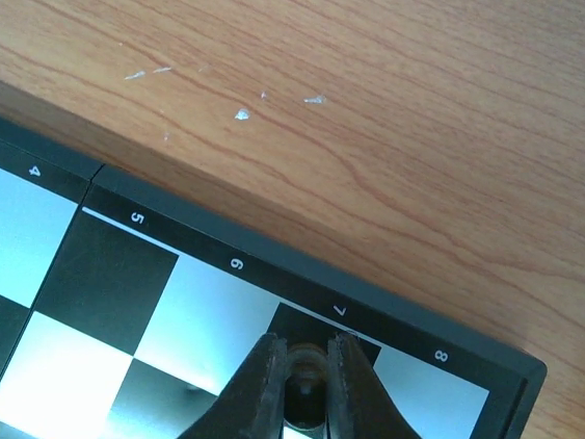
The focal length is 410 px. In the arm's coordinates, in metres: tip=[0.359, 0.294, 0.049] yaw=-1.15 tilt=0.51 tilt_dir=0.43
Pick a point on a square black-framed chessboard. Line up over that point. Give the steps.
Square black-framed chessboard: pixel (123, 300)
Spot straight below the gripper: (309, 358)
Error right in the image ≈ -0.054 m
Error up in the image ≈ 0.010 m
Image right, in the arm's axes = (cos(yaw), sin(yaw)) = (cos(-1.15), sin(-1.15)) = (0.408, -0.913)
Image up, in the arm's axes = (-sin(yaw), cos(yaw)) = (0.913, 0.408)
Move = error right × image right + error up × image up = -0.054 × (0.408, -0.913) + 0.010 × (0.913, 0.408) = (-0.013, 0.053) m
Goal = tip + move = (0.359, 0.294) + (-0.013, 0.053) = (0.346, 0.347) m
Length of the move = √((-0.013)² + 0.053²) = 0.055 m
Lined up already (within 0.02 m)? 0.055 ≥ 0.02, so no
